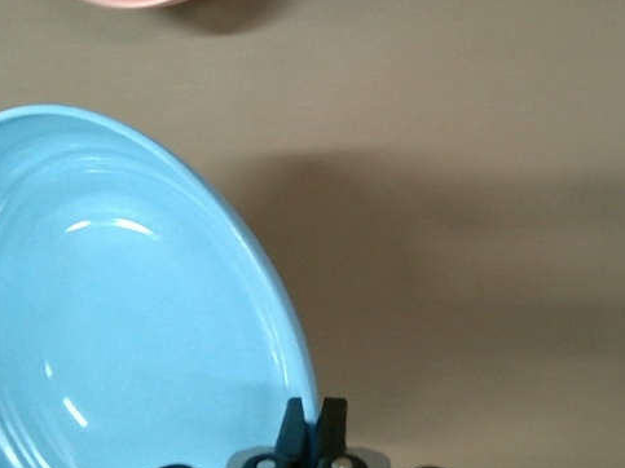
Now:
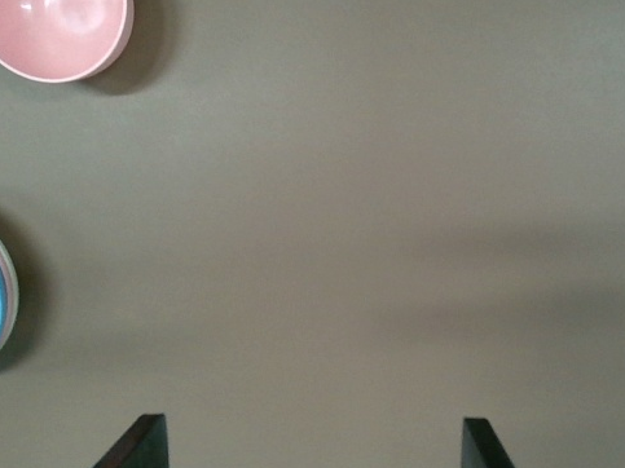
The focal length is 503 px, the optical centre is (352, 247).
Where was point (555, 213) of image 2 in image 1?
out of view
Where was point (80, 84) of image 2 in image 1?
[170, 15]
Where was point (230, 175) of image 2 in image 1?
[387, 166]
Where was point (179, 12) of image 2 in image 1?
out of view
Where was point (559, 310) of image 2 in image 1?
out of view
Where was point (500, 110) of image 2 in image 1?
out of view
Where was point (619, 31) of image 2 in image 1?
out of view
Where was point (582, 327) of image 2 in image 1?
out of view
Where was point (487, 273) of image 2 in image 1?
out of view
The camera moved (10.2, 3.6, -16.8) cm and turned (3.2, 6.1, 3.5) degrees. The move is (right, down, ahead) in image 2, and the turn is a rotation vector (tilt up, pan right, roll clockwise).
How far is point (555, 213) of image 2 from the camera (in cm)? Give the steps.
In image 1: out of view, so can't triangulate
Estimated depth ≈ 48.5 cm
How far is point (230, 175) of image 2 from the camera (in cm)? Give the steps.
In image 1: (387, 166)
Lens distortion: small
Without the rotation = (387, 166) rotated by (-3.2, -6.1, -3.5) degrees = (329, 194)
Parallax in x = 329 - 230 = 99 px
Pixels from centre = 329 - 352 = -23 px
Depth = (focal length · move right - pixels from centre · move ahead) / parallax = (503 · 10.2 - (-23) · (-16.8)) / 99 = (5130.6 - 386.4) / 99 = 4744.2 / 99 = 47.9 cm
